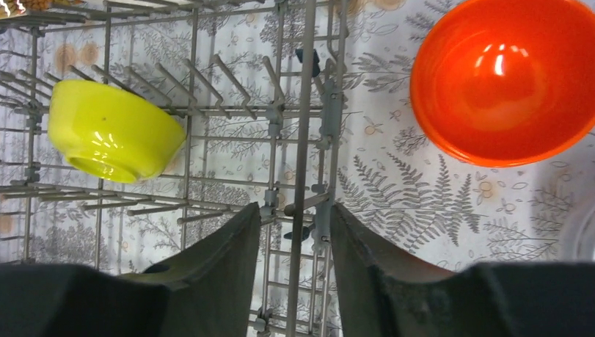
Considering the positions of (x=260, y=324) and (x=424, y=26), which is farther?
(x=260, y=324)

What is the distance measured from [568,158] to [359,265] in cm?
25.9

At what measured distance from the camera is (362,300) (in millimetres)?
74

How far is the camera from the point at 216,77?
336 millimetres

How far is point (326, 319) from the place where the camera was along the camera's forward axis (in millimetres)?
295

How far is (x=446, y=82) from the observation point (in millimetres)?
233

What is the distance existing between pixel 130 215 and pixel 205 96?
161 mm

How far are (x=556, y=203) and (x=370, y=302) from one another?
0.855 feet

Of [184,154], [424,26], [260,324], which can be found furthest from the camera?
[184,154]

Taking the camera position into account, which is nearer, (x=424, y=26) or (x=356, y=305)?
(x=356, y=305)

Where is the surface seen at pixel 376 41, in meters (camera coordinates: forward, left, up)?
(0.290, -0.072, 0.116)

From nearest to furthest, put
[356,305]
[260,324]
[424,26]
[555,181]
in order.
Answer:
[356,305]
[555,181]
[424,26]
[260,324]

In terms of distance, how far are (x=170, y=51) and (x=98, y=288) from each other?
37.2cm

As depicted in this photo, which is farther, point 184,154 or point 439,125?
point 184,154

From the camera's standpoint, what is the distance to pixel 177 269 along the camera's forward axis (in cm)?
7.3

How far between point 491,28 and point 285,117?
0.578 ft

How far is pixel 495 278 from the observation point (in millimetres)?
33

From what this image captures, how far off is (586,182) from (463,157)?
4.58 inches

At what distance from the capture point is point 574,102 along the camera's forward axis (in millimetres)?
199

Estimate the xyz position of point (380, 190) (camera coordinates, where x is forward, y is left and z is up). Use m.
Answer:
(0.287, -0.075, -0.020)

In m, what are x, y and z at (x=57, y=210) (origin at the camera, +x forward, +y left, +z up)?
(0.403, 0.310, -0.054)

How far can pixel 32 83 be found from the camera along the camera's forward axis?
41.8 cm

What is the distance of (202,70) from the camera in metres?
0.34
